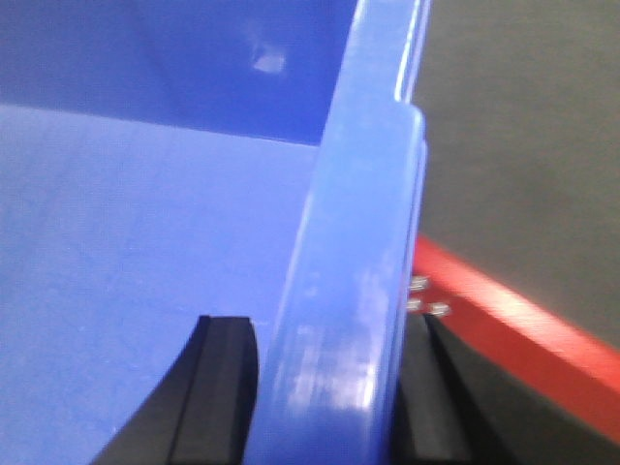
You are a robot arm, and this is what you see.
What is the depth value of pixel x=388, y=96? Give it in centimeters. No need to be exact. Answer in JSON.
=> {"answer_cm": 11}
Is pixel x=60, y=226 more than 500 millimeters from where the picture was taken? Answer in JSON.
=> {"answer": false}
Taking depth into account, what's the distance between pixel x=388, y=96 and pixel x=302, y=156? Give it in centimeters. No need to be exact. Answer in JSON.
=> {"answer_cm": 20}
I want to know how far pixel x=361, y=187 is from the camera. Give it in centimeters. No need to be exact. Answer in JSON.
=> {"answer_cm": 11}
